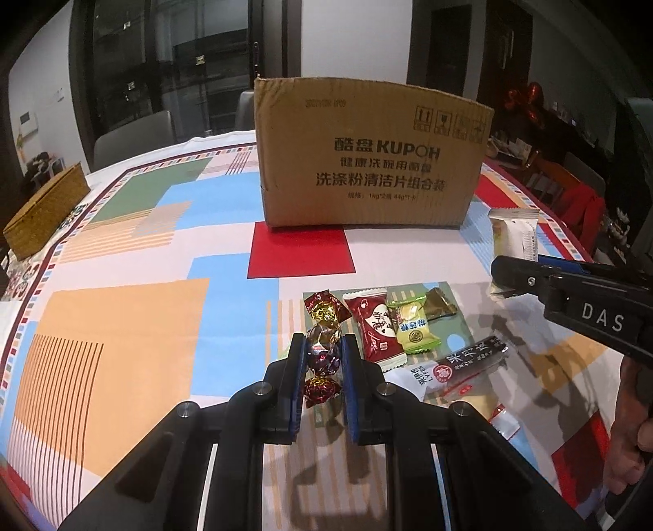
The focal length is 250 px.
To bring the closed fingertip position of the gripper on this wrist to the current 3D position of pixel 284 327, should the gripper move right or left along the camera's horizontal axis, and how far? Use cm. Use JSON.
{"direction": "left", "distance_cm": 2.8}

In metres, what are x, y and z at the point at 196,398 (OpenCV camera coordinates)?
(-0.085, 0.080, 0.138)

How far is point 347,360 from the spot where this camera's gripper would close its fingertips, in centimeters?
3.7

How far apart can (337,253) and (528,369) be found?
0.686 ft

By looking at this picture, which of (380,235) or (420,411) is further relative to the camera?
(380,235)

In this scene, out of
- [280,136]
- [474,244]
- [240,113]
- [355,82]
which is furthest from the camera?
[240,113]

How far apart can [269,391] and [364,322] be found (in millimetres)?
102

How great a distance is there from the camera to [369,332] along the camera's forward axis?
0.524 feet

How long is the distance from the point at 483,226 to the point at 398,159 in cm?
17.2

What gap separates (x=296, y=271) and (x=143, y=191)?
364 mm

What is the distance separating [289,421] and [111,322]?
215mm

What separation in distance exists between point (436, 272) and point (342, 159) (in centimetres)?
13.6

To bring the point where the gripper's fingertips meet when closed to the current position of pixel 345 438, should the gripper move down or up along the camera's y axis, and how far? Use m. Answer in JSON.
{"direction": "down", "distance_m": 0.061}

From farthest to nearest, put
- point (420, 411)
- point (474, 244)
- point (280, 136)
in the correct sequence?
1. point (474, 244)
2. point (280, 136)
3. point (420, 411)

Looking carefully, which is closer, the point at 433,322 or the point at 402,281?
the point at 433,322

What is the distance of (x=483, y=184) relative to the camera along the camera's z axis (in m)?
0.388

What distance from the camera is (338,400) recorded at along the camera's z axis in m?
0.144

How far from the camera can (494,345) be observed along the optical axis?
149 millimetres

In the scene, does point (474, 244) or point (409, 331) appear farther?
point (474, 244)

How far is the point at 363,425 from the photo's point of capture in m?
0.066

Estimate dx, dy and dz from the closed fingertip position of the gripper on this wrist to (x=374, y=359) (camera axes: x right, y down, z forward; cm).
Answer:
(3.3, 1.7, 2.2)

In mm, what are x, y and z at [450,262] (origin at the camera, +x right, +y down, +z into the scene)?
(130, -16, 234)

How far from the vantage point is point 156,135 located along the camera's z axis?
0.598m

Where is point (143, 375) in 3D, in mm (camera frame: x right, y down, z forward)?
(-136, 74, 143)

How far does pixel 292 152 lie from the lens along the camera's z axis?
0.639ft

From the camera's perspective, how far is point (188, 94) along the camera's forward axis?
221.8 centimetres

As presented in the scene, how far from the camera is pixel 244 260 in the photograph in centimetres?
22.7
